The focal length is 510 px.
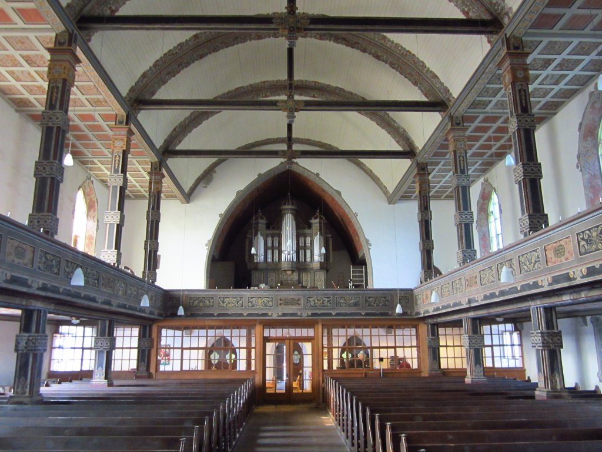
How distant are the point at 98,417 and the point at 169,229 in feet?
53.5

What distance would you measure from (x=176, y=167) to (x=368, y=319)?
32.1 ft

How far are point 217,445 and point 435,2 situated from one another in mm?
11174

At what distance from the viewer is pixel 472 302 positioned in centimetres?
1203

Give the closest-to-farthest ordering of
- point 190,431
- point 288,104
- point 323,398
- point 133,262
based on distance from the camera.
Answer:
point 190,431 → point 288,104 → point 323,398 → point 133,262

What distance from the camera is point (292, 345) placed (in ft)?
60.5

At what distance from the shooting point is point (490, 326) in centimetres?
2008

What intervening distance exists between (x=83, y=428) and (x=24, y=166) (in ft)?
37.0

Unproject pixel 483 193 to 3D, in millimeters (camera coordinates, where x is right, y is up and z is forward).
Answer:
(7431, 1304, 20625)

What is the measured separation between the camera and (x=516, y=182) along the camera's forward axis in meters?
10.4

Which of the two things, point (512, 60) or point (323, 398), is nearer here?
point (512, 60)

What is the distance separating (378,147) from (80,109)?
11342 mm

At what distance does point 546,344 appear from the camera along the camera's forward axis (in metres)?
9.81

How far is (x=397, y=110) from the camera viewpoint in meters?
14.6

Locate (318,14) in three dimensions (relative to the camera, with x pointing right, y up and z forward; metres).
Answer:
(0.51, 6.21, 14.90)

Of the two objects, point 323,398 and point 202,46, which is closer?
point 202,46

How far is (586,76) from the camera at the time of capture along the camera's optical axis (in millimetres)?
13547

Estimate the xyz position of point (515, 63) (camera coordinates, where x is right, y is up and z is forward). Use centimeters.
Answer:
(453, 344, 1071)

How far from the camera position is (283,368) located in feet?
60.0

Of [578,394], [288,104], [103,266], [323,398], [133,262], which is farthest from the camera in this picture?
[133,262]

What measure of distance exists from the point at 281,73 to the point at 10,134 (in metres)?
9.06

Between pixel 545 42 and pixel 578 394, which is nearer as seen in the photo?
pixel 578 394

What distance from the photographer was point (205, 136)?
67.8 ft
